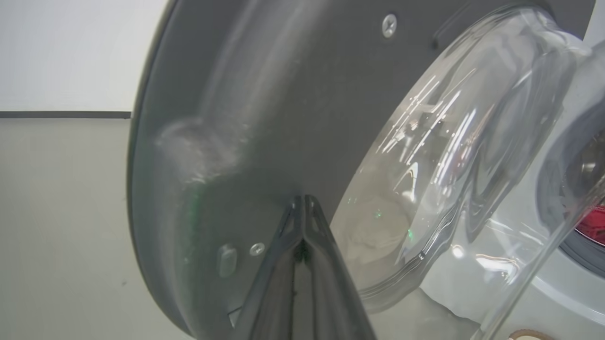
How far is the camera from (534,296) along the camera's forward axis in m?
0.43
